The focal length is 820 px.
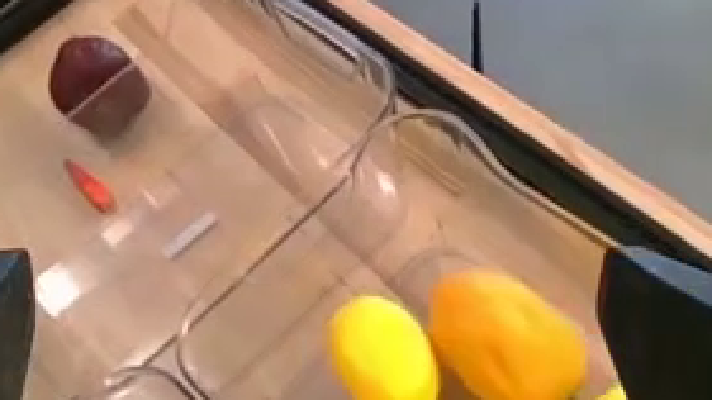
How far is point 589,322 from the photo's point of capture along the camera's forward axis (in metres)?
0.440

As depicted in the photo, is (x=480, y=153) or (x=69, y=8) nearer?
(x=480, y=153)

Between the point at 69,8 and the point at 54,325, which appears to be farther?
the point at 69,8

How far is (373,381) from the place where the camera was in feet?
1.285

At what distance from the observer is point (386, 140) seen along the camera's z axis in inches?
20.69

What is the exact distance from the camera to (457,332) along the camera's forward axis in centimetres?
40.1

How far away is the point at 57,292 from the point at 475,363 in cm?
27.2

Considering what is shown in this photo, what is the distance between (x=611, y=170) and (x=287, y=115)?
0.674 feet

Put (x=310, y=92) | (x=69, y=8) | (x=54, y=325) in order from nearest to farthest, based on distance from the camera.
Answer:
1. (x=54, y=325)
2. (x=310, y=92)
3. (x=69, y=8)

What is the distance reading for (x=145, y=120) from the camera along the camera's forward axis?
0.579 m

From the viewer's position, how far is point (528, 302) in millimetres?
395

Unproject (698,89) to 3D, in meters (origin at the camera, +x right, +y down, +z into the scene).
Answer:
(0.607, -0.201, 1.548)

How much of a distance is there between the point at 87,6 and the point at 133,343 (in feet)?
1.051

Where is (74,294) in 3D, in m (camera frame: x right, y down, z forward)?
(-0.178, 0.060, 0.510)

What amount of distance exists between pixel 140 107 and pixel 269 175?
0.369 ft

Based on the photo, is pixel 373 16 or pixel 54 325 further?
pixel 373 16

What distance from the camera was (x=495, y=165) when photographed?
1.625 feet

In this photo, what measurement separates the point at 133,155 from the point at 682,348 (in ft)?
1.664

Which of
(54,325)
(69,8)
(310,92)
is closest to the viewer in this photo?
(54,325)

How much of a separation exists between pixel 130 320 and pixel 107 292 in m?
0.028

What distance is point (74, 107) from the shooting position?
0.539 metres

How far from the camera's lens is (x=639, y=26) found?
65.13 inches

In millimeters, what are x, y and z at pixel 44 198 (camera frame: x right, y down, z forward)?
(-219, -1, 558)
